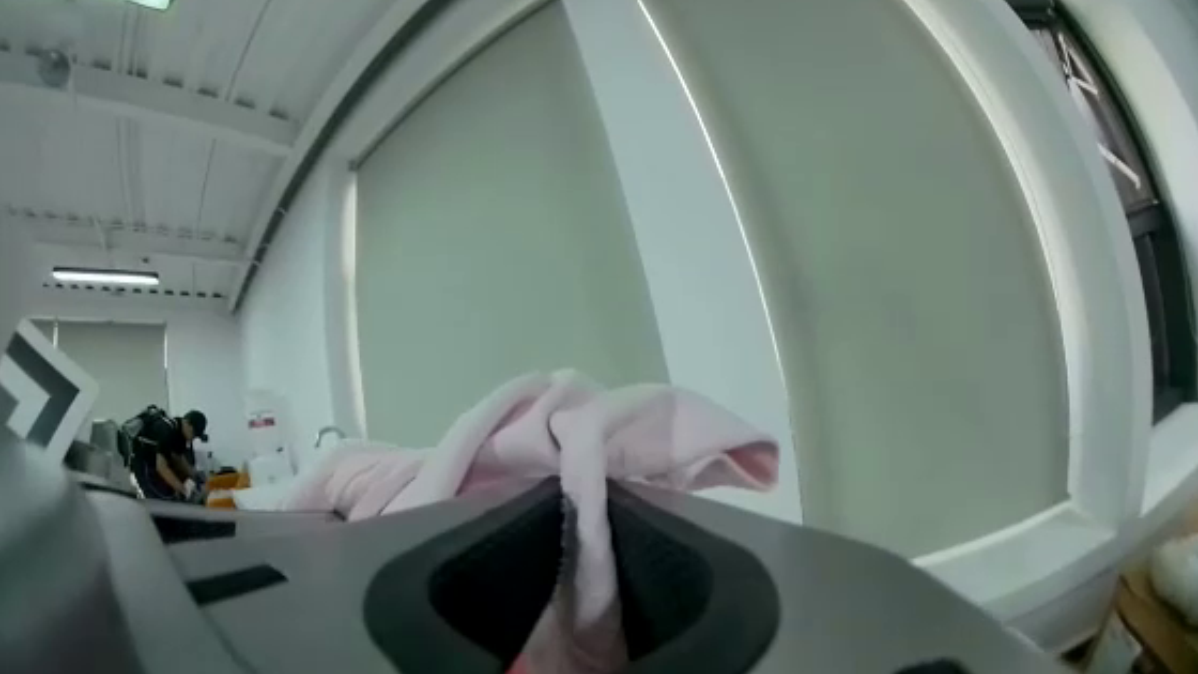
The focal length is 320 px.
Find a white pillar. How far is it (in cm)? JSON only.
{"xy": [694, 225], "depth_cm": 62.7}
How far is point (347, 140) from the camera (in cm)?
155.6
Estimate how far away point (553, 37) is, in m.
1.019
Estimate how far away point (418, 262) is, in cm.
130.6
